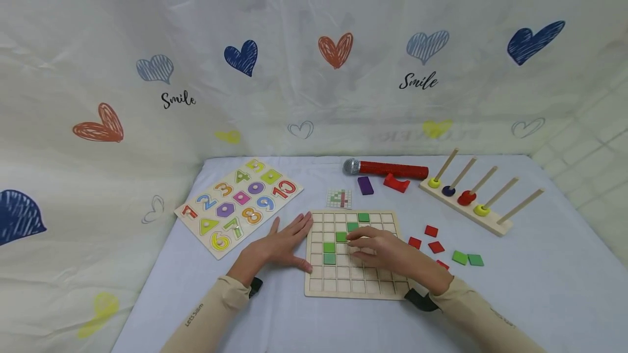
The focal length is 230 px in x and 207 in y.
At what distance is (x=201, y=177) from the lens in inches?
29.00

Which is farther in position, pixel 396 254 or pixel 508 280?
pixel 508 280

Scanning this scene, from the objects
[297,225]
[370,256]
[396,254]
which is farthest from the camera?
[297,225]

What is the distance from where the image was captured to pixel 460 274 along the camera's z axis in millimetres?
475

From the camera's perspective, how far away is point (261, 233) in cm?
57.4

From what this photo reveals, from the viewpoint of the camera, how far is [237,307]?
392mm

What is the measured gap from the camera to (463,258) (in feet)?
1.625

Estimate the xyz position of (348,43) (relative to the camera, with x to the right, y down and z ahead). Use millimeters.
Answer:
(92, -323, 504)

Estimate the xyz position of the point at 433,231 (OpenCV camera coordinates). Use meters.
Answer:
(0.298, 0.145, 0.544)

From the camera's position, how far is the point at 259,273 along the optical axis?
510mm

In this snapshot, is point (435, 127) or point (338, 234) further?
point (435, 127)

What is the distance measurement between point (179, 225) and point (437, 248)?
63.8cm

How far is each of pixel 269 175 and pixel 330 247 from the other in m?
0.301

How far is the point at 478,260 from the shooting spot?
490 mm

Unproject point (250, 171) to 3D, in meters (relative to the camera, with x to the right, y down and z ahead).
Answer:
(-0.175, -0.019, 0.720)

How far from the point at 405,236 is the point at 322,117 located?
1.345ft

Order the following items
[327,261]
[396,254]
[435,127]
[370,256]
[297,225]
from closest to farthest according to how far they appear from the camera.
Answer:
[396,254], [370,256], [327,261], [297,225], [435,127]

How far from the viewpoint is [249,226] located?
0.590 metres

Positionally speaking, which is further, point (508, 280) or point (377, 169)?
point (377, 169)

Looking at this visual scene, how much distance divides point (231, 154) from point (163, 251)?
0.363m

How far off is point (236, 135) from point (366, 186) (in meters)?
0.417

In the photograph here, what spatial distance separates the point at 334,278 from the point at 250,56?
1.920ft

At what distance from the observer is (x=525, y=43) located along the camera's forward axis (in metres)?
0.472
